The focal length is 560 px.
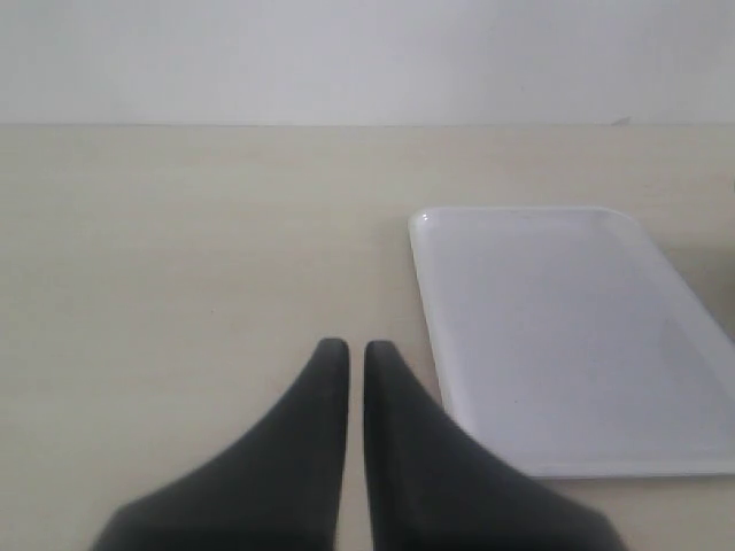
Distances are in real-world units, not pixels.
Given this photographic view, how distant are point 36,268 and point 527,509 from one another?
0.45m

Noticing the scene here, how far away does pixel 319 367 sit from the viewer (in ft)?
0.33

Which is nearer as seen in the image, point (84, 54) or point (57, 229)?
point (57, 229)

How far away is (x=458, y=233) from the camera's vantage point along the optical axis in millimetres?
482

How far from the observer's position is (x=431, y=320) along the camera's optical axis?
0.39 m

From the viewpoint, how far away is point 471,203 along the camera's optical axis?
1.723 ft

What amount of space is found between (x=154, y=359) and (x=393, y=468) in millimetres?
321

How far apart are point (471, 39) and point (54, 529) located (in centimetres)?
55.9

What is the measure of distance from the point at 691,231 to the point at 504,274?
7.45 inches

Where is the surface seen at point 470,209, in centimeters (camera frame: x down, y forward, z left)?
(-3.6, 50.6, -9.5)

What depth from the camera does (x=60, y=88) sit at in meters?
0.61

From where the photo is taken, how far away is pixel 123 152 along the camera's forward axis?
1.939ft

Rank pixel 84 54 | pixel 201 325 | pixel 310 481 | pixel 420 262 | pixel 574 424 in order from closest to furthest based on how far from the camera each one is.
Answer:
pixel 310 481 < pixel 574 424 < pixel 201 325 < pixel 420 262 < pixel 84 54

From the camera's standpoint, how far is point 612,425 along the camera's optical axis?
1.066ft

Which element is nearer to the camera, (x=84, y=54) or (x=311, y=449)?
(x=311, y=449)

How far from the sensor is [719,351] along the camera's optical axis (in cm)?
37.4

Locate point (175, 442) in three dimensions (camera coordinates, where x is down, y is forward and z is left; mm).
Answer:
(104, 308, 102)

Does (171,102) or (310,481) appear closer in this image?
(310,481)

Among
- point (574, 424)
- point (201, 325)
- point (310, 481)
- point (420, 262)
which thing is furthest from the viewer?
point (420, 262)

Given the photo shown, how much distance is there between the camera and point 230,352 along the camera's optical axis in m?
0.36

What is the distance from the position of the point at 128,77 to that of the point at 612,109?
1.805 ft

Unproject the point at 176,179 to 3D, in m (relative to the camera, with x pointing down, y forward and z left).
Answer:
(-0.068, 0.546, 0.181)

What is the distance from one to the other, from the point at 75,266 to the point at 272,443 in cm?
41.2
